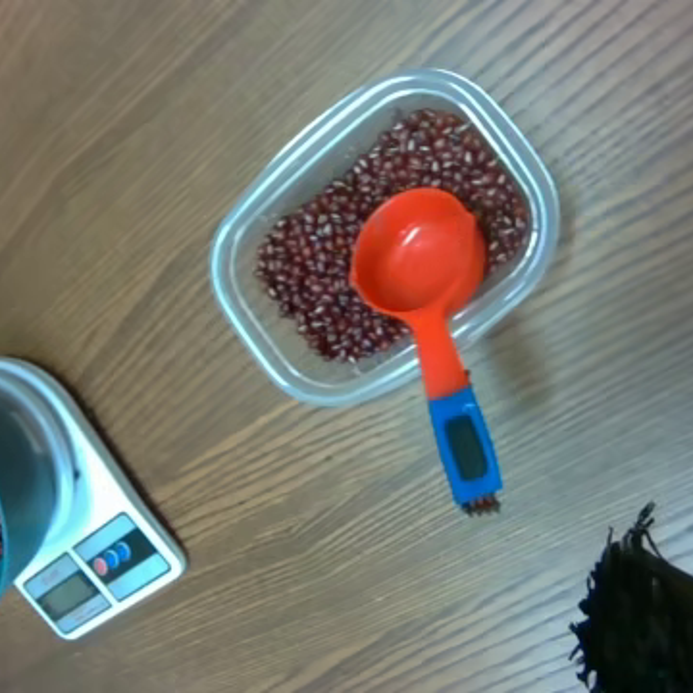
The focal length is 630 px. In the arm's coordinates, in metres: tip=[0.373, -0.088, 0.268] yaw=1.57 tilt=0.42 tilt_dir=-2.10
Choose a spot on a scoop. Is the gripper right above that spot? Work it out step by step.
Scoop: at (420, 253)
Where the gripper would land: (462, 329)
Gap right in the image ≈ -0.026 m
Gap up in the image ≈ 0.032 m
Image right, in the arm's axes = (cos(yaw), sin(yaw)) = (cos(1.57), sin(1.57)) = (0.001, 1.000)
Image up, in the arm's axes = (-sin(yaw), cos(yaw)) = (-1.000, 0.001)
Move = gap right * image right + gap up * image up = -0.026 * (0.001, 1.000) + 0.032 * (-1.000, 0.001) = (-0.032, -0.026) m
Target = tip + move = (0.373, -0.088) + (-0.032, -0.026) = (0.341, -0.114) m
Length of the move = sqrt((-0.032)^2 + (-0.026)^2) = 0.041 m
Lined up (within 0.02 m)? 0.041 >= 0.02, so no
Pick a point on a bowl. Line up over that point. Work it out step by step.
Bowl: at (326, 384)
Where the gripper would land: (462, 329)
Gap right in the image ≈ -0.064 m
Gap up in the image ≈ -0.033 m
Image right, in the arm's axes = (cos(yaw), sin(yaw)) = (cos(1.57), sin(1.57)) = (0.001, 1.000)
Image up, in the arm's axes = (-sin(yaw), cos(yaw)) = (-1.000, 0.001)
Move = gap right * image right + gap up * image up = -0.064 * (0.001, 1.000) + (-0.033) * (-1.000, 0.001) = (0.033, -0.064) m
Target = tip + move = (0.373, -0.088) + (0.033, -0.064) = (0.406, -0.152) m
Length of the move = sqrt(0.033^2 + (-0.064)^2) = 0.072 m
Lined up before moving (within 0.02 m)? 0.072 >= 0.02, so no
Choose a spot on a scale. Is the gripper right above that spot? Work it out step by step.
Scale: at (108, 559)
Where the gripper would land: (462, 329)
Gap right in the image ≈ -0.249 m
Gap up in the image ≈ -0.203 m
Image right, in the arm's axes = (cos(yaw), sin(yaw)) = (cos(1.57), sin(1.57)) = (0.001, 1.000)
Image up, in the arm's axes = (-sin(yaw), cos(yaw)) = (-1.000, 0.001)
Move = gap right * image right + gap up * image up = -0.249 * (0.001, 1.000) + (-0.203) * (-1.000, 0.001) = (0.203, -0.249) m
Target = tip + move = (0.373, -0.088) + (0.203, -0.249) = (0.576, -0.337) m
Length of the move = sqrt(0.203^2 + (-0.249)^2) = 0.321 m
Lined up (within 0.02 m)? 0.321 >= 0.02, so no
